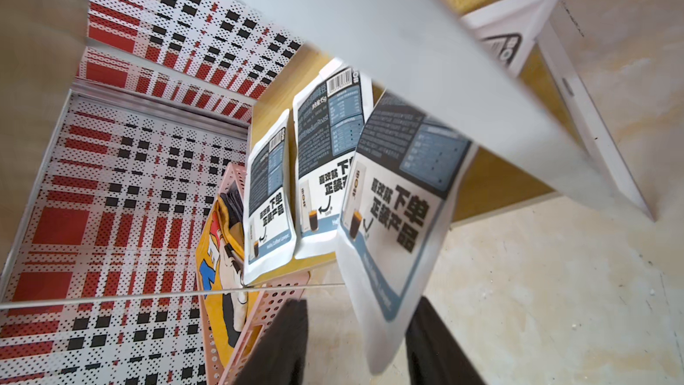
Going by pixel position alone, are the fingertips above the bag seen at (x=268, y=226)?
no
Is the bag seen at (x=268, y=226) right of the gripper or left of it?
left
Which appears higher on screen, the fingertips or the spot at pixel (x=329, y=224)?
the spot at pixel (x=329, y=224)
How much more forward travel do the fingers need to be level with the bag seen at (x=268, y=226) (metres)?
0.128 metres
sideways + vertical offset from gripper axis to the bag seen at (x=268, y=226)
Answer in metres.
left: 0.070 metres, down: 0.070 metres
